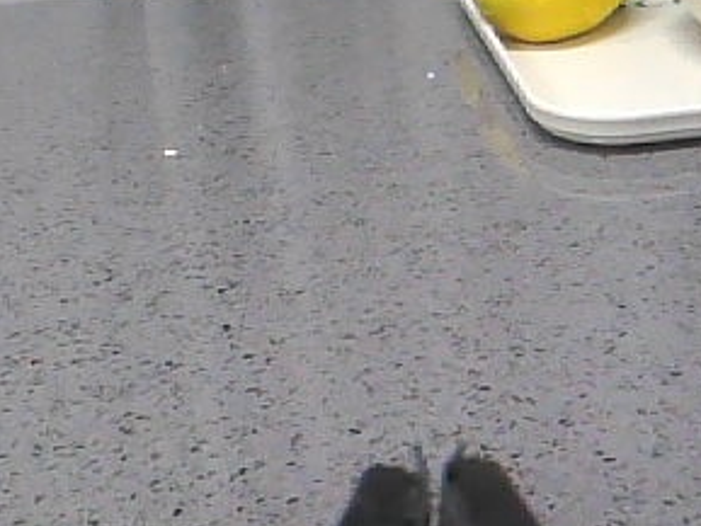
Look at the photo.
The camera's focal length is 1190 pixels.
Question: Between point (578, 246) and point (646, 161), which is at greater depth? Answer in a sentence.
Answer: Point (646, 161) is farther.

Question: I need to know which is nearer the camera, point (15, 190) or point (93, 401). Answer in a sentence.
Answer: Point (93, 401) is nearer the lens.

Question: Next, the distance between point (23, 6) and point (93, 401). (Unit: metres) Tell me briefly.
Answer: About 0.453 m apart.

Question: Depth of point (168, 238) from the viewer, in metres? Answer in a sentence.
Answer: I'd say 0.379 m.

